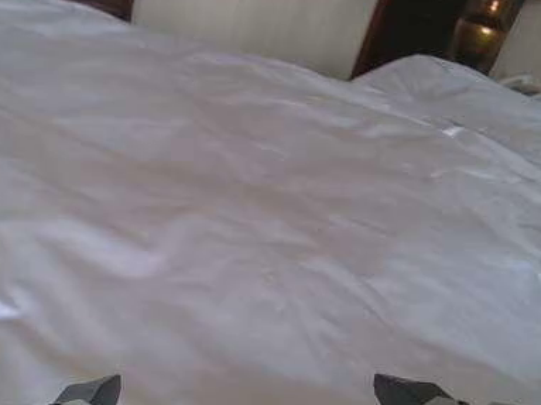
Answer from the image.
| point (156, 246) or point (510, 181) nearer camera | Point (156, 246) |
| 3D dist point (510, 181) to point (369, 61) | 2964 mm |
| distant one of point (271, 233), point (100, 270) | Point (271, 233) |
